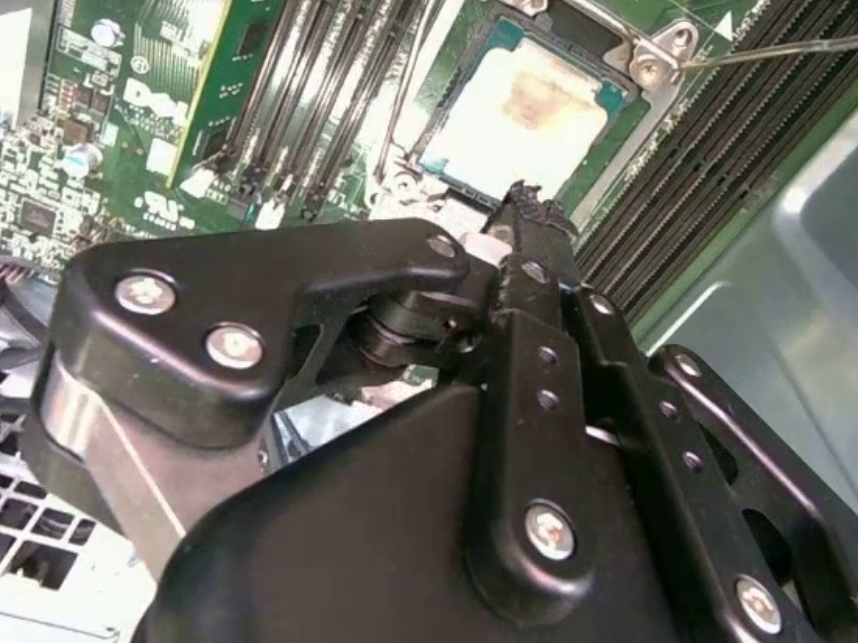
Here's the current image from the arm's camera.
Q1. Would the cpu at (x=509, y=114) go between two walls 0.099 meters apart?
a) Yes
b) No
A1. a

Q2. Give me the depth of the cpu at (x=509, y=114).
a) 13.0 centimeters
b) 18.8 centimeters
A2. b

